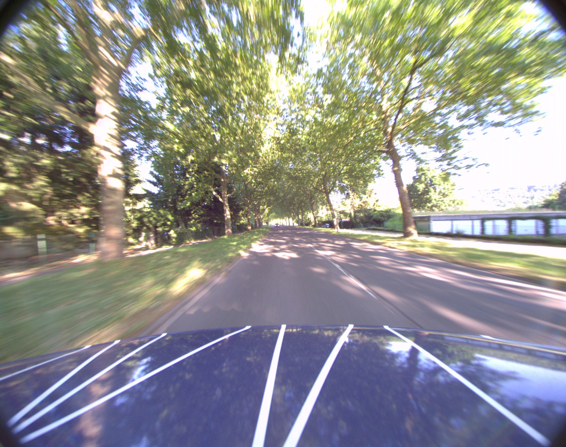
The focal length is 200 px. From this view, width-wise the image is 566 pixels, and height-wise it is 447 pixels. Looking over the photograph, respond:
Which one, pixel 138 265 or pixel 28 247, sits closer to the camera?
pixel 138 265

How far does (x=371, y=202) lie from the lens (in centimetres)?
3696

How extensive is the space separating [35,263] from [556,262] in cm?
2229

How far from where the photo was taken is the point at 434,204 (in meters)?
45.4

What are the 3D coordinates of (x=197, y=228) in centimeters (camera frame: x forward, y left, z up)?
(2614, 1143, -35)

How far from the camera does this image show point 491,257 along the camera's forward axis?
7.43 metres

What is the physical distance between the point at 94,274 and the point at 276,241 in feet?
41.9

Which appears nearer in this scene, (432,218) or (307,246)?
(307,246)

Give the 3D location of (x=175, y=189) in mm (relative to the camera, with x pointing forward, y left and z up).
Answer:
(23852, 13024, 4312)

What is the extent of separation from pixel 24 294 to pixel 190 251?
18.5ft

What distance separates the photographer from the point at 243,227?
61.7 m

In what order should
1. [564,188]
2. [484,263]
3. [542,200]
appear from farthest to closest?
[542,200] → [564,188] → [484,263]

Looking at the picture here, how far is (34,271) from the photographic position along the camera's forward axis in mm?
8995

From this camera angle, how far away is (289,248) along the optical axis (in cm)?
1219

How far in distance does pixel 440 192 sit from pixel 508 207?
13.3 m

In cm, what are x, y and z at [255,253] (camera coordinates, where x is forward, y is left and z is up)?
(1082, 155, -153)

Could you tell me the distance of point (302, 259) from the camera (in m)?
8.69

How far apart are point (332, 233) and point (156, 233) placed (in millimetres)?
17406

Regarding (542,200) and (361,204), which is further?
(542,200)

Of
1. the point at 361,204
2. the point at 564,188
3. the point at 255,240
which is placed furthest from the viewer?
the point at 564,188

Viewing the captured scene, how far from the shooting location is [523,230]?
25979 millimetres

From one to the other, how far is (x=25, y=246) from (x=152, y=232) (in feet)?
27.3

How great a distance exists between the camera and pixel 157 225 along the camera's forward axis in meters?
17.0
